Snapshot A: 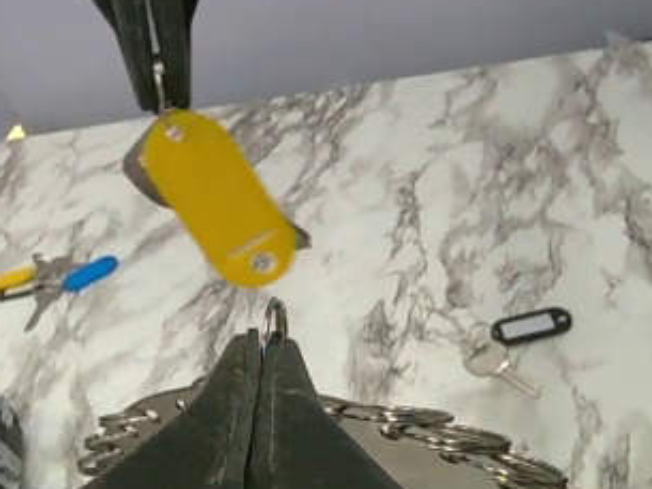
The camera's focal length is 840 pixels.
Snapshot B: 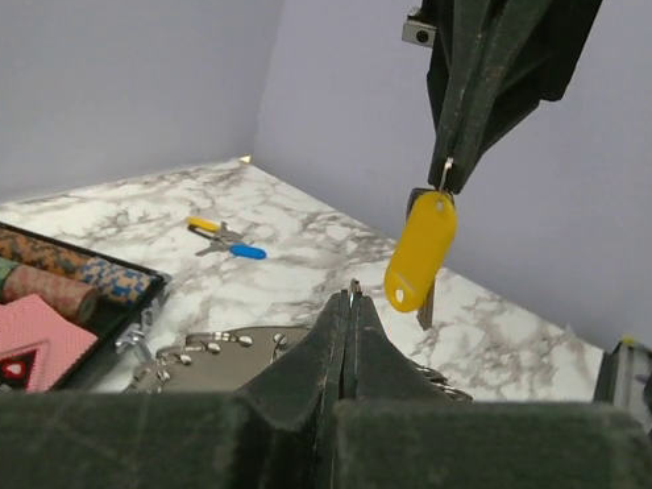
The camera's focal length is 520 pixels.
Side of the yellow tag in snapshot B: right.
